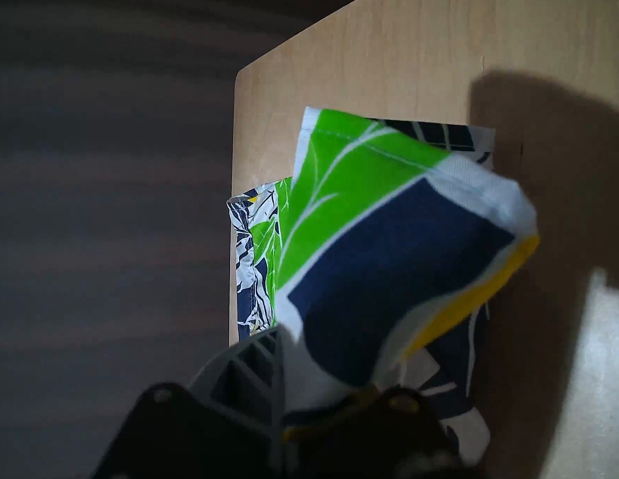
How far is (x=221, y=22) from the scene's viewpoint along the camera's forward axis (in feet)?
2.90

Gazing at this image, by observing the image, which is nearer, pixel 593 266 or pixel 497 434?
pixel 593 266

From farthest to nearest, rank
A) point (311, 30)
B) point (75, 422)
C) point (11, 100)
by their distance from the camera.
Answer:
1. point (75, 422)
2. point (11, 100)
3. point (311, 30)

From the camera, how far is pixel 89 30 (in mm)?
725

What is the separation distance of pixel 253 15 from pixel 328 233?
1056mm

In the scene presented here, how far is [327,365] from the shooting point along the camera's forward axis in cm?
9.1

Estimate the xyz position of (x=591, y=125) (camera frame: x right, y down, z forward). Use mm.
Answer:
(119, -47, 129)

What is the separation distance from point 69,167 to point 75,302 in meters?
0.35

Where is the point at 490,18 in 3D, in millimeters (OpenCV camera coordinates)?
(95, -114, 161)

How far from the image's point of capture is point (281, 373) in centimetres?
9.1

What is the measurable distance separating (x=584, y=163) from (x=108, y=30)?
1.00 m

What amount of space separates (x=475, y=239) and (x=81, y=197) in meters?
0.94

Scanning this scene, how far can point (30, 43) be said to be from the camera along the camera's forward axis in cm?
66.0

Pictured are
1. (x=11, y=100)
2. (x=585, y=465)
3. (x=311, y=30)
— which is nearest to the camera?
(x=585, y=465)

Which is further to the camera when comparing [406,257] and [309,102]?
[309,102]

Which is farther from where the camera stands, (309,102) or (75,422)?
(75,422)

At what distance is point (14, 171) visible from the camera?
697 mm

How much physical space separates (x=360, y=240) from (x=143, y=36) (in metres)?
0.97

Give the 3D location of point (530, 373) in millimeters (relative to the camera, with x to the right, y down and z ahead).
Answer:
(107, 65, 157)

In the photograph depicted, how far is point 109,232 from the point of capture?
2.754 feet

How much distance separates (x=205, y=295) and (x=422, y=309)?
0.99 m

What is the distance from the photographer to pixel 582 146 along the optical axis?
13.4 cm

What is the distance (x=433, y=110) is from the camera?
199 millimetres
